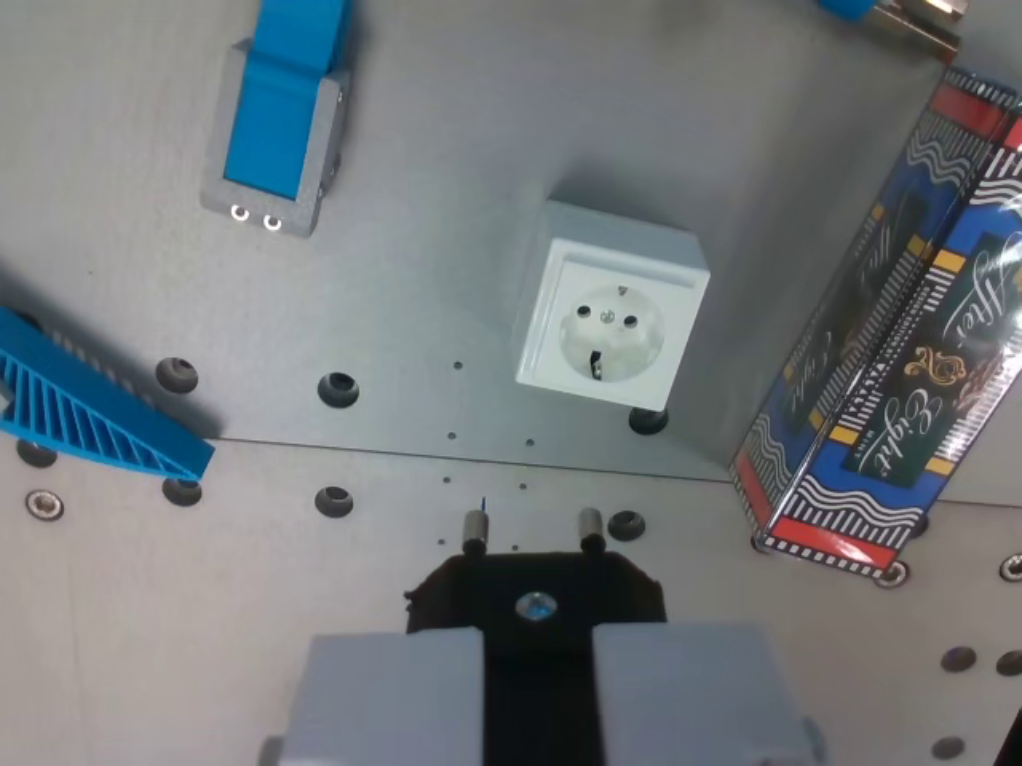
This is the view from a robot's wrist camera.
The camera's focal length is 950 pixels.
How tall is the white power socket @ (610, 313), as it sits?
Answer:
2.0 inches
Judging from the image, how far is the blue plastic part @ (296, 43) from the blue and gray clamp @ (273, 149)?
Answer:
1.4 inches
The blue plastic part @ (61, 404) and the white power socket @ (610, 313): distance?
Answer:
8.9 inches
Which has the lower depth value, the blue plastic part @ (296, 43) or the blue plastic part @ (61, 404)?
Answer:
the blue plastic part @ (296, 43)
